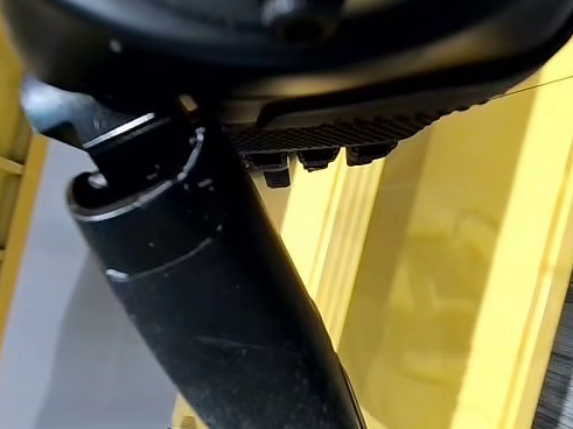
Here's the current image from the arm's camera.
**Question:** Depth check: is the spot at pixel <440, 100> in front of the spot at pixel <508, 285> from the camera's point of view?
**Answer:** Yes.

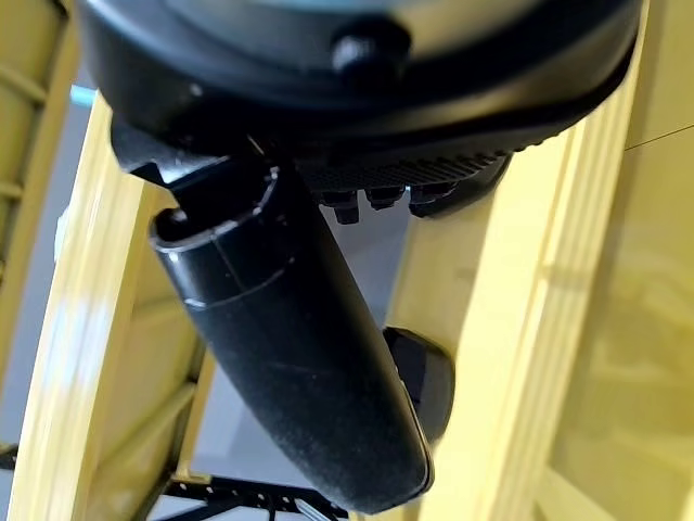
**Question:** Depth check: is the spot at pixel <231, 245> in front of the spot at pixel <435, 408> from the camera's point of view?
**Answer:** Yes.

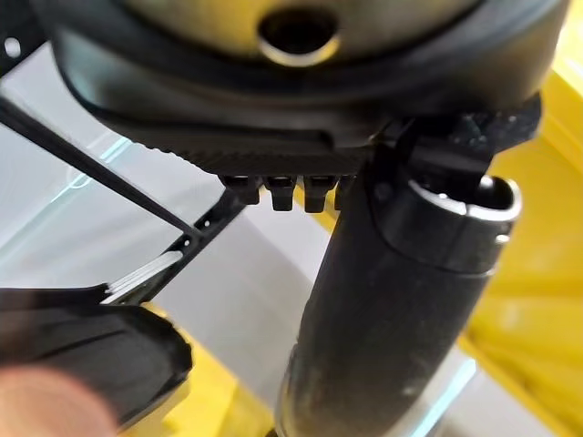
**Question:** Depth check: is the spot at pixel <347, 248> in front of the spot at pixel <56, 35> from the camera's point of view?
**Answer:** No.

